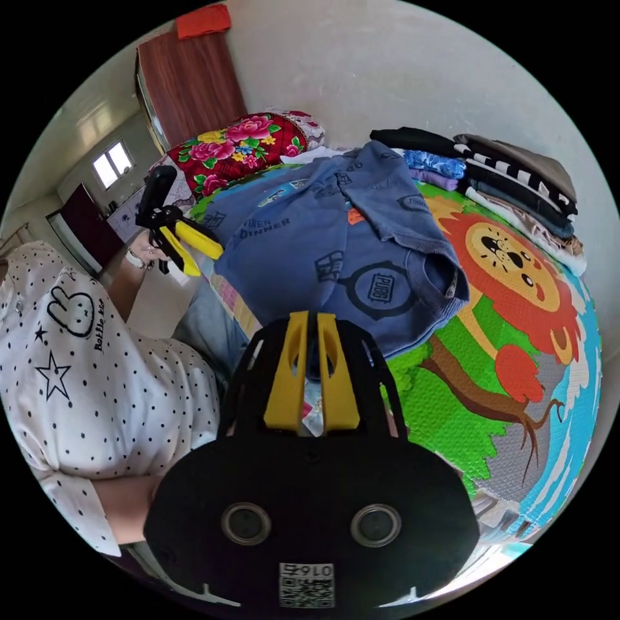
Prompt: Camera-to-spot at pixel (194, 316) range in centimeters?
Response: 46.2 cm.

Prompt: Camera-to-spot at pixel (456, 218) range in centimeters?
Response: 28.5 cm.

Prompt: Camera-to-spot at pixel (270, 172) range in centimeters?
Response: 63.3 cm.

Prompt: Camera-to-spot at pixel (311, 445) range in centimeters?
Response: 4.7 cm.

